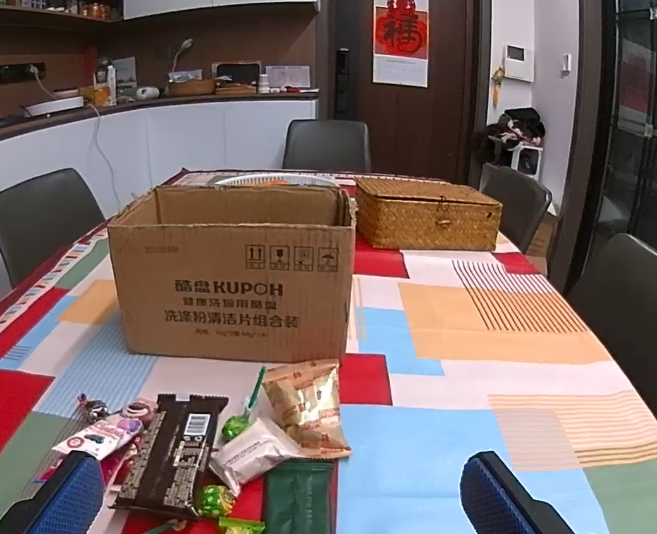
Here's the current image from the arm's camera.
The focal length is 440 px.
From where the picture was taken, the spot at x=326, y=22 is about 2180 millimetres away.
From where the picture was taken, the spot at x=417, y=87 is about 2483 millimetres away.
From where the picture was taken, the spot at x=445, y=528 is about 262 millimetres away.
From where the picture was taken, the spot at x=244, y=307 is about 406 millimetres away.
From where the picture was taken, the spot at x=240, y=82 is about 2240 millimetres away.
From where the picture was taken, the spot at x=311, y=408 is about 326 millimetres away.
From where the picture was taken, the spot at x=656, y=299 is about 539 millimetres away.
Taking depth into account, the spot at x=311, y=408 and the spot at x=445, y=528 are 139 millimetres apart.
